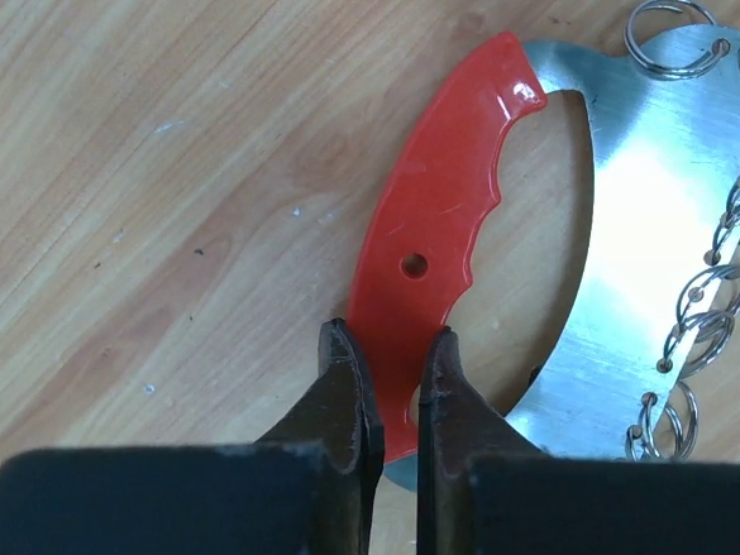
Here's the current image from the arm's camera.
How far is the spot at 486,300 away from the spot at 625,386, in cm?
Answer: around 4.5 cm
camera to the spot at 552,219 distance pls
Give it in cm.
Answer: around 14.2 cm
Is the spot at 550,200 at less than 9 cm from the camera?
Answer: no
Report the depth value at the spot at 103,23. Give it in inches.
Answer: around 5.6 in
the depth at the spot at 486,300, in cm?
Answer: around 14.8 cm
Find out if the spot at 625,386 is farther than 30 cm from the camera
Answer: no
